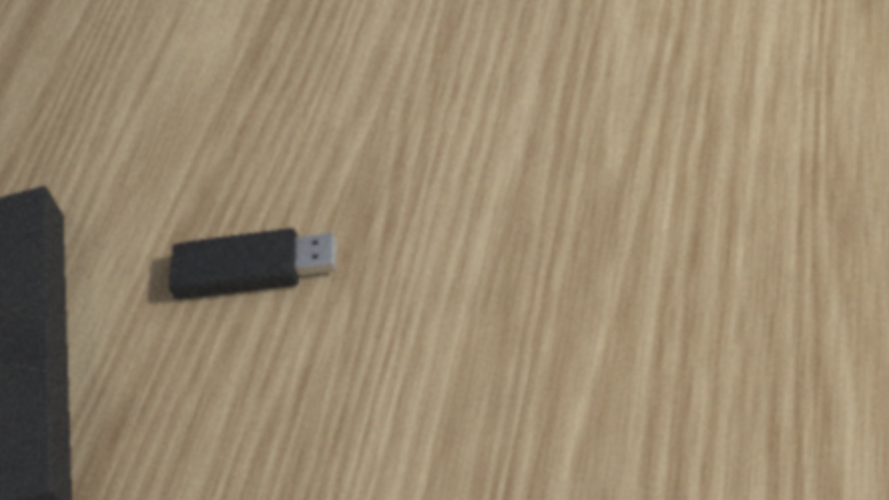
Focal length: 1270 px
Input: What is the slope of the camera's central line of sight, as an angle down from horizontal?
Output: 52 degrees.
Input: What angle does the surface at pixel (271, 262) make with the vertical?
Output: 89 degrees.
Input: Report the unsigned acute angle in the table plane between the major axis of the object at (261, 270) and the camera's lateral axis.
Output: 3 degrees.
